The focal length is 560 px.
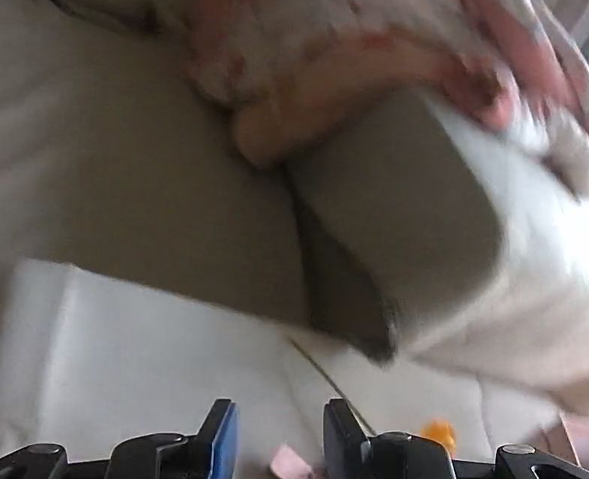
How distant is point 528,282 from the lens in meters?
0.357

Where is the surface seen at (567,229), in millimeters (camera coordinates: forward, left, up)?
(426, -225, 12)

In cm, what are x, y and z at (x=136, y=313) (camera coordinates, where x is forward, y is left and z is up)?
(30.4, 8.9, -4.1)

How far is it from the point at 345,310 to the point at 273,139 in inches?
8.15

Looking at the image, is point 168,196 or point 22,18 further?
point 22,18

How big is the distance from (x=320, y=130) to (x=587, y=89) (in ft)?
0.953

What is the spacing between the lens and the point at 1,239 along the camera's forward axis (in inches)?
14.44

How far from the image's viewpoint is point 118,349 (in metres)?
0.281

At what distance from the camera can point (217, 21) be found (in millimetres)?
696

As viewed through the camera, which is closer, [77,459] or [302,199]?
[77,459]

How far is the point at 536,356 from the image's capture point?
0.414 m

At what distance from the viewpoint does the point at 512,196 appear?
398 millimetres

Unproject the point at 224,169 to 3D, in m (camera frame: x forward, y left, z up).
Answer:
(0.583, 0.073, 0.074)

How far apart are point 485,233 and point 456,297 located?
5.4 centimetres

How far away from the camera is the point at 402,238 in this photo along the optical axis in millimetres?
433

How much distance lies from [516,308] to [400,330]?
0.322 ft

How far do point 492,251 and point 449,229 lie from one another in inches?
1.88

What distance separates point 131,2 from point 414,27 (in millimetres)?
416

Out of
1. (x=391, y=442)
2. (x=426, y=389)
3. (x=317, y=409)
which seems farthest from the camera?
(x=426, y=389)

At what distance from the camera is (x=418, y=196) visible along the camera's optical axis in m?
0.441

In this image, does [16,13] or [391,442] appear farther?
[16,13]

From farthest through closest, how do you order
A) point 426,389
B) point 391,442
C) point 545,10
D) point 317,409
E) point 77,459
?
point 545,10
point 426,389
point 317,409
point 77,459
point 391,442

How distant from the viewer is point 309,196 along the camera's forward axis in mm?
596
